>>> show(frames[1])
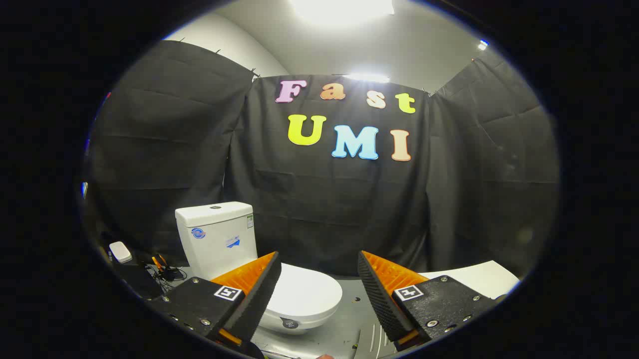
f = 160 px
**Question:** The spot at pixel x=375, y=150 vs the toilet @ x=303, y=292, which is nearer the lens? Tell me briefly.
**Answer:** the toilet @ x=303, y=292

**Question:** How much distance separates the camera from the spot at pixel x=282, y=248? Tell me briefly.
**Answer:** It's roughly 1232 mm from the lens.

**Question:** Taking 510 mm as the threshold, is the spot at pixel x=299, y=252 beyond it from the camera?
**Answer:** Yep.

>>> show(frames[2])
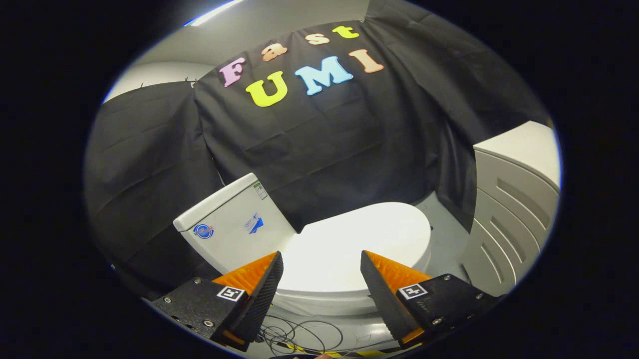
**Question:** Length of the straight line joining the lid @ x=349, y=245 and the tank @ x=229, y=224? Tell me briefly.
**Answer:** Looks like 346 mm.

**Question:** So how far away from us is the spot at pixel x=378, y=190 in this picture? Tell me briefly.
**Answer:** It's 1147 mm away.

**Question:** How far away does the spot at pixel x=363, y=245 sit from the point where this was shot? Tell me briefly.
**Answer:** Looks like 379 mm.

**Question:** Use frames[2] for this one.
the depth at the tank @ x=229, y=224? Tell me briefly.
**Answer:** Depth: 388 mm.

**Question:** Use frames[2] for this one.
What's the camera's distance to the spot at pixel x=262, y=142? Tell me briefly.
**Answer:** Maybe 1072 mm.

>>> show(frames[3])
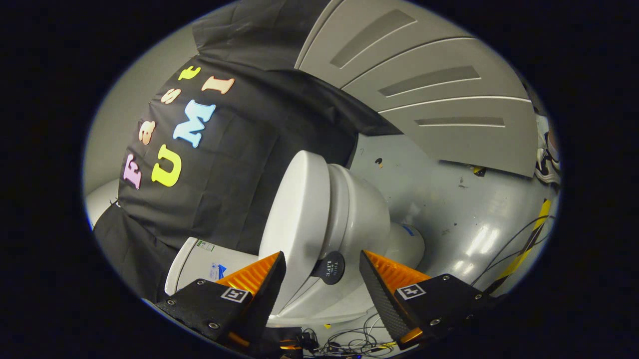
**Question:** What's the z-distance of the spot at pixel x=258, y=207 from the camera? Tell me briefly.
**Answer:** Looks like 1045 mm.

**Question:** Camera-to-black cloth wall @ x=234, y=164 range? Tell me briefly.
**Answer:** Roughly 977 mm.

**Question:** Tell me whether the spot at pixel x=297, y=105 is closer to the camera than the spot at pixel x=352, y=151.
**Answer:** Yep.

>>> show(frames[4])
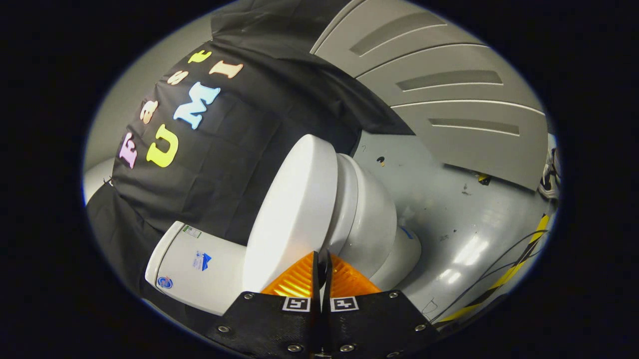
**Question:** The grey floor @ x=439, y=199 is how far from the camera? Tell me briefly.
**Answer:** Around 470 mm.

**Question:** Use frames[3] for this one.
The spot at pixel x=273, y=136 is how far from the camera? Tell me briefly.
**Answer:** Approximately 1063 mm.

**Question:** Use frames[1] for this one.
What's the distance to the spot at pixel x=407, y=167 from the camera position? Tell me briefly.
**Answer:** The camera is 1156 mm from the spot at pixel x=407, y=167.

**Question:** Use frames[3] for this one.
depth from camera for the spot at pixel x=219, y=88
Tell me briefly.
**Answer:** It's roughly 837 mm from the lens.

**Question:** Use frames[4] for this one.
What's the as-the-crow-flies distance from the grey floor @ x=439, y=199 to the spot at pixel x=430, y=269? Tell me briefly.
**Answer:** approx 285 mm

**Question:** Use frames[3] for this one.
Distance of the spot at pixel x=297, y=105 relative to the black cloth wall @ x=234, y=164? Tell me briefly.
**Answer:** Straight line: 685 mm.

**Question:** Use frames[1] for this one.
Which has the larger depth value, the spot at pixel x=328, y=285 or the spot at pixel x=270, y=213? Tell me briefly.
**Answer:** I'd go with the spot at pixel x=270, y=213.

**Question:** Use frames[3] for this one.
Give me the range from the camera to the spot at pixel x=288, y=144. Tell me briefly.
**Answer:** Depth: 1107 mm.

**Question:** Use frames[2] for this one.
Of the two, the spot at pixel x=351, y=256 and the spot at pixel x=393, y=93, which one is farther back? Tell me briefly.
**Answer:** The spot at pixel x=393, y=93 lies farther out.

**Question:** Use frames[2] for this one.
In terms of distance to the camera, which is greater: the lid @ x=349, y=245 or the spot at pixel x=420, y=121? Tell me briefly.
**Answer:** That would be the spot at pixel x=420, y=121.

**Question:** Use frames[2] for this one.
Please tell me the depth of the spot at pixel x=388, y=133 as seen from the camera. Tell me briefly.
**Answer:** That's 1027 mm.

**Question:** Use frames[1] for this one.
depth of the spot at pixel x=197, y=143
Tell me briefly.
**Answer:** I'd say 907 mm.

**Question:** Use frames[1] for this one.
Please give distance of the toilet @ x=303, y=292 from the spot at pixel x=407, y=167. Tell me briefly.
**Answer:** I get 1187 mm.

